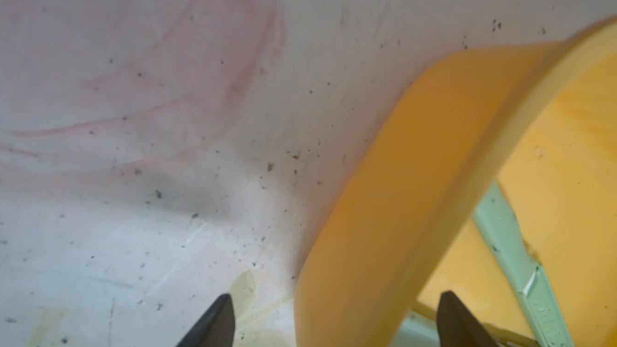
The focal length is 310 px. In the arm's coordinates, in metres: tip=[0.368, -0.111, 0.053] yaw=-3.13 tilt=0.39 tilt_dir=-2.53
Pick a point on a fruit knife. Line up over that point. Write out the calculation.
Fruit knife: pixel (519, 273)
Where the gripper would land: (309, 244)
Gap right in the picture ≈ 0.106 m
Gap up in the picture ≈ -0.031 m
Picture right, in the arm's axes = (cos(yaw), sin(yaw)) = (cos(-3.13), sin(-3.13)) = (-1.000, -0.012)
Picture up, in the arm's axes = (-sin(yaw), cos(yaw)) = (0.012, -1.000)
Move = gap right × picture right + gap up × picture up = 0.106 × (-1.000, -0.012) + (-0.031) × (0.012, -1.000) = (-0.106, 0.030) m
Goal = tip + move = (0.368, -0.111) + (-0.106, 0.030) = (0.262, -0.081) m
Distance to move = √((-0.106)² + 0.030²) = 0.110 m
Lined up already (within 0.02 m)? 0.110 ≥ 0.02, so no
